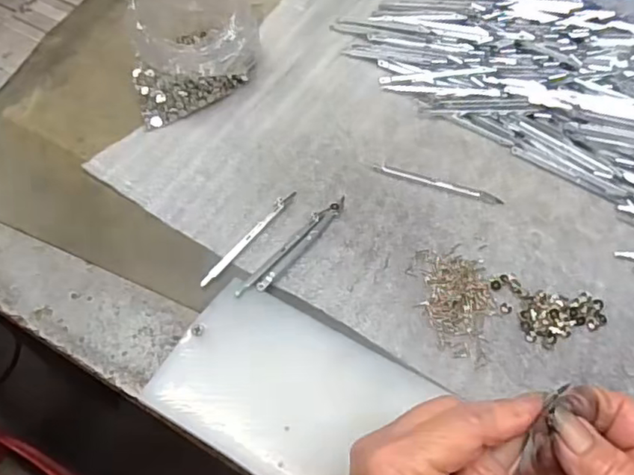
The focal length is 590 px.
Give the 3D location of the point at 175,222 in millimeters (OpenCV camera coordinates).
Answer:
(-97, -10, 397)

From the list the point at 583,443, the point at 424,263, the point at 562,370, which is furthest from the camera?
the point at 424,263

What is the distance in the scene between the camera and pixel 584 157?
0.425 metres

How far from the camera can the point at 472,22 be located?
18.17 inches

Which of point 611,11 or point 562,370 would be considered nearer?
point 562,370

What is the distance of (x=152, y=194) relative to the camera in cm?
40.9

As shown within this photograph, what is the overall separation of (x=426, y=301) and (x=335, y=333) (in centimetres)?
6.2

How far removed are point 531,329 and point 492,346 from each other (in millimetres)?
27

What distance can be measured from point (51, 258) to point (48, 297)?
0.096 feet

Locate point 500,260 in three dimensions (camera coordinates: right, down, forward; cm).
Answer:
(12.0, 1.5, 38.7)

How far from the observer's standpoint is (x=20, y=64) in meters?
0.479

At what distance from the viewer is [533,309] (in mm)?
364

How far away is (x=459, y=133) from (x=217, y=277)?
213mm

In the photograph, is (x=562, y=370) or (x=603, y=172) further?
(x=603, y=172)

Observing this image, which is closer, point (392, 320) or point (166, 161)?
point (392, 320)

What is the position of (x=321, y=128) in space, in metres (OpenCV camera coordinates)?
(0.004, -0.084, 0.446)

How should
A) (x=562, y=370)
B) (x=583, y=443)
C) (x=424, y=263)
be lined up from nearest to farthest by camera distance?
(x=583, y=443)
(x=562, y=370)
(x=424, y=263)

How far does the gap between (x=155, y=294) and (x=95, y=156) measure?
12.2 cm

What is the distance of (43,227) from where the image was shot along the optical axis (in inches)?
15.62

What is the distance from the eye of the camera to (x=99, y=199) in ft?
1.345

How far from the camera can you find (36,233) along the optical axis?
394 mm

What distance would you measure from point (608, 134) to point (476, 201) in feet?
0.361

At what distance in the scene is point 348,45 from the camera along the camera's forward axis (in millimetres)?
496
